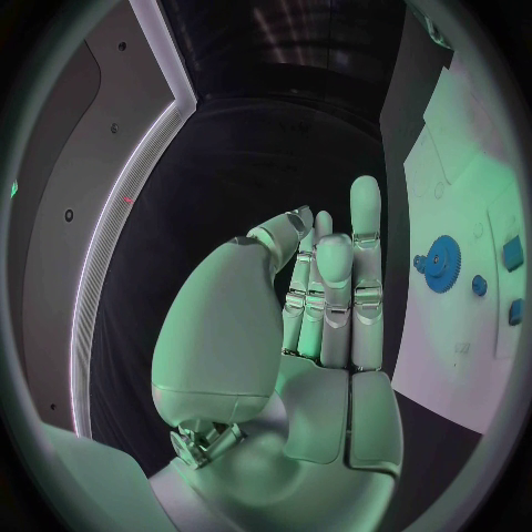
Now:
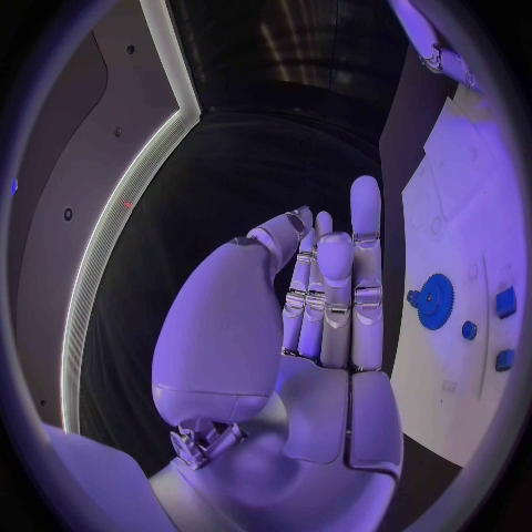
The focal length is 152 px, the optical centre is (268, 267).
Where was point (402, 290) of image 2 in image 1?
[408, 257]
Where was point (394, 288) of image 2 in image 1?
[399, 256]
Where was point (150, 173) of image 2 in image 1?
[149, 167]
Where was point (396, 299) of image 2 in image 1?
[402, 267]
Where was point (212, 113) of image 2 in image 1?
[208, 101]
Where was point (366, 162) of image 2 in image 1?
[366, 140]
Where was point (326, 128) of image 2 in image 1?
[325, 108]
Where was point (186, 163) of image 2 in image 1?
[185, 153]
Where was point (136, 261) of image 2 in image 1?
[140, 254]
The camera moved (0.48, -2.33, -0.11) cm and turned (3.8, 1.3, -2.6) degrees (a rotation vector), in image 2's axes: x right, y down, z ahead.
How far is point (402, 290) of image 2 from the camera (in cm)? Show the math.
Match in image 1: (408, 257)
Lens distortion: too large to triangulate
Estimated depth ≈ 23.0 cm
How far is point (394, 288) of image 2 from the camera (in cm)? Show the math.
Match in image 1: (399, 256)
Lens distortion: too large to triangulate
Estimated depth ≈ 26.9 cm
